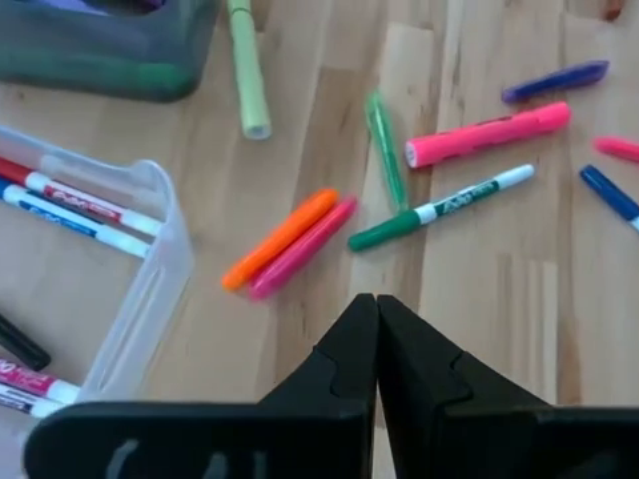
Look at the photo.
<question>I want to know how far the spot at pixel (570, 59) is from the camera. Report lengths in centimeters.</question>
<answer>32 cm</answer>
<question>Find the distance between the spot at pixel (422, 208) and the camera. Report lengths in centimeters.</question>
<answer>27 cm</answer>
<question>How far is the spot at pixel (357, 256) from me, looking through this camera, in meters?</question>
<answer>0.27 m</answer>
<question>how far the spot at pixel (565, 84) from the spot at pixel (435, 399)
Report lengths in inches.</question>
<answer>13 in</answer>
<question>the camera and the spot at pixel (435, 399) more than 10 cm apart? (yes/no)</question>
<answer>no</answer>
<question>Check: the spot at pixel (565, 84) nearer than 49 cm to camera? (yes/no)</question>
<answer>yes</answer>
